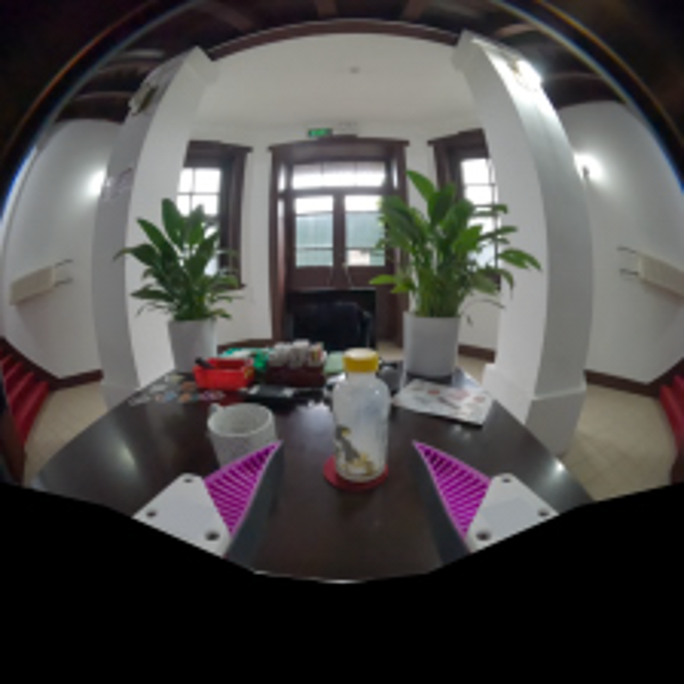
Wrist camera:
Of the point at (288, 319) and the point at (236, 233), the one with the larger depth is the point at (236, 233).
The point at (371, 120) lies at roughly 8.8 ft from the camera.
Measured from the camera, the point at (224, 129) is 8.3 ft away.
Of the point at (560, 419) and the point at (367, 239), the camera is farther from the point at (367, 239).
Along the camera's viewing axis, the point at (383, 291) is 11.7 ft out.
